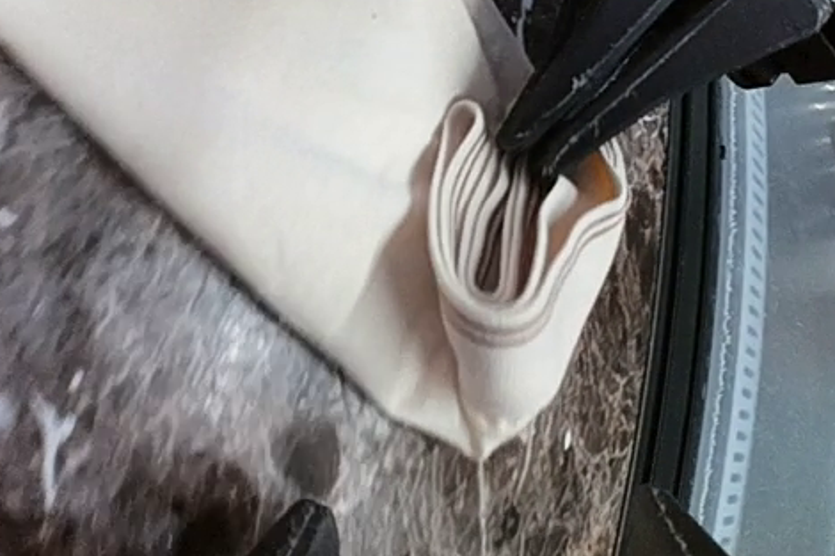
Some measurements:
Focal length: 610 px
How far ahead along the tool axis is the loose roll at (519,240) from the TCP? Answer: Approx. 5.9 centimeters
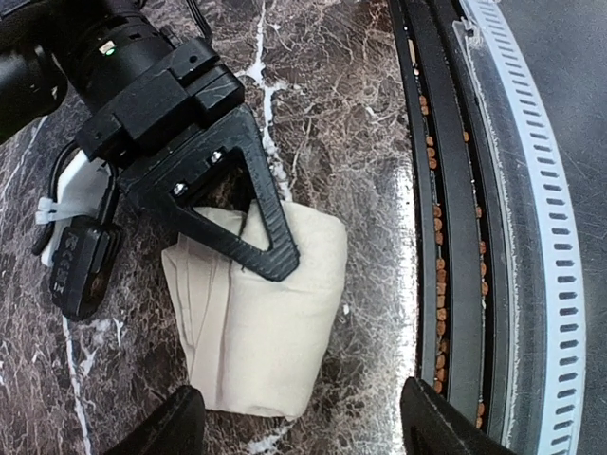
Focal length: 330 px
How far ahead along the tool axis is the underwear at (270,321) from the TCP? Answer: Approx. 5.0 centimeters
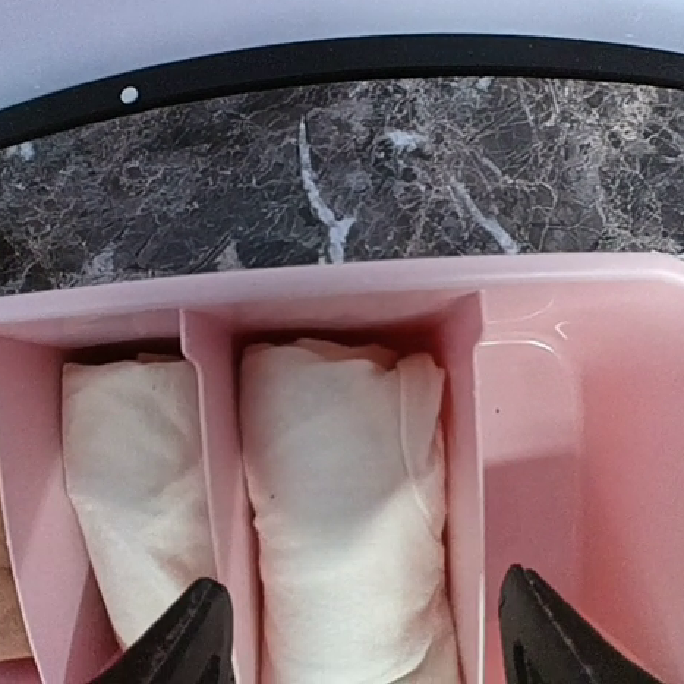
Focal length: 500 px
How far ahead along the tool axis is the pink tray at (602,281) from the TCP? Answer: Approx. 3.0 centimeters
